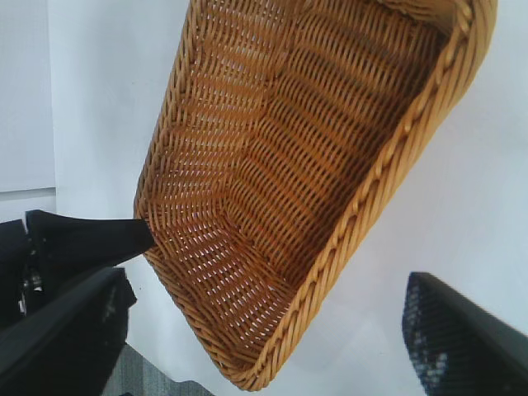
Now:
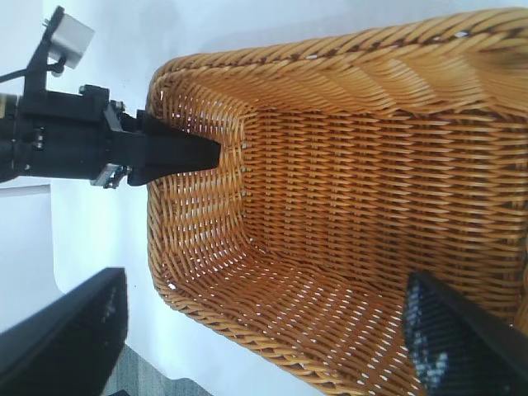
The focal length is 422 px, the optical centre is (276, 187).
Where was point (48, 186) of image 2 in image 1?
[53, 188]
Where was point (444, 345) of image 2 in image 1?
on the gripper
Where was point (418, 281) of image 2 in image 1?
on the gripper
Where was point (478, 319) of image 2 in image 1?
on the gripper
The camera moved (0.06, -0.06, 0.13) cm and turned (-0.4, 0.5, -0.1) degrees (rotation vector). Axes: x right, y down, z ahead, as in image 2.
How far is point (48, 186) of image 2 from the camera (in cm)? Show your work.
In image 1: (53, 188)
Lens distortion: small
Without the rotation = (53, 188) rotated by (0.4, -0.5, 0.1) degrees = (48, 185)
Disparity in y = 185 - 186 = -1 px, too small to triangulate
Depth ~ 71.0 cm
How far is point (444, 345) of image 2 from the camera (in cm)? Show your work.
In image 1: it moves with the camera, so can't triangulate
Depth ~ 10.0 cm
